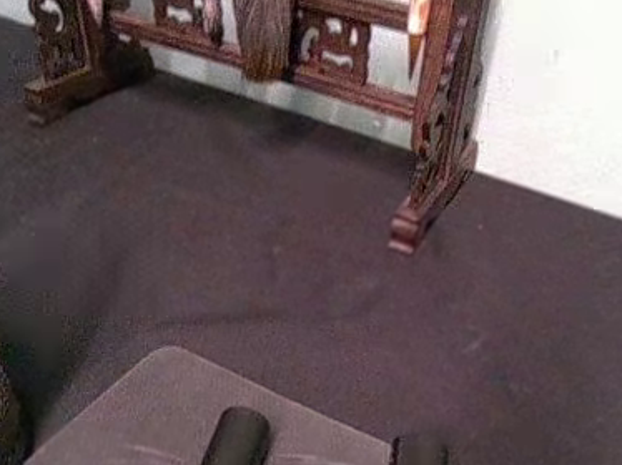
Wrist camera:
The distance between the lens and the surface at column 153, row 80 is 49.8 cm.
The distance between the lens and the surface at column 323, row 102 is 45.2 cm.
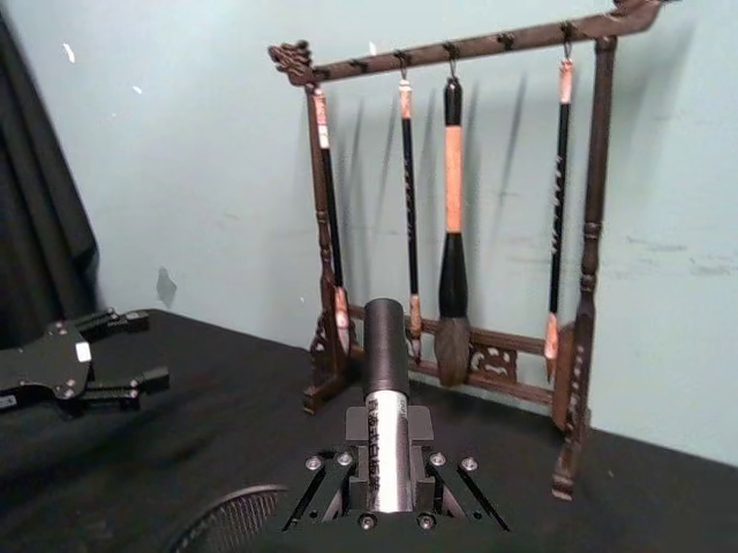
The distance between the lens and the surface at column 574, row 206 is 37.4 cm.
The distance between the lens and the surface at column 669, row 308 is 35.9 cm.
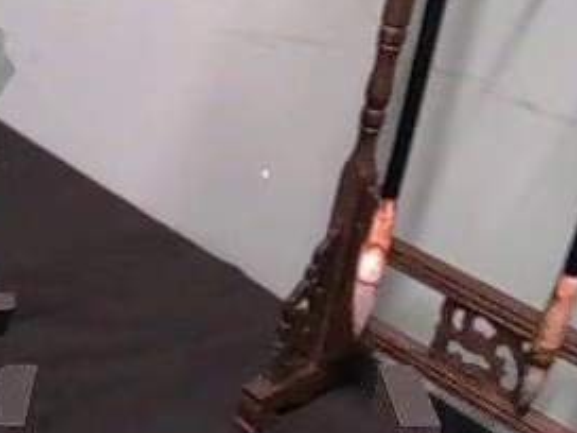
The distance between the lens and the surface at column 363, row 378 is 49.4 cm.
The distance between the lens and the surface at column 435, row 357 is 41.6 cm.
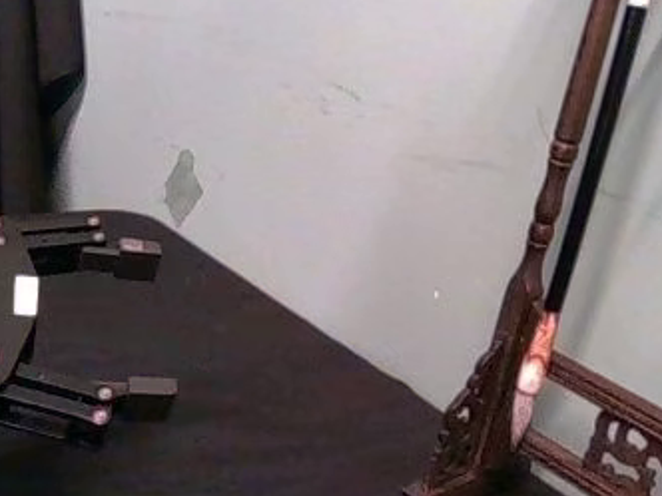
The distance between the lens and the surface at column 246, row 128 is 67.6 cm.
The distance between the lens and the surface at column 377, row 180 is 55.6 cm.
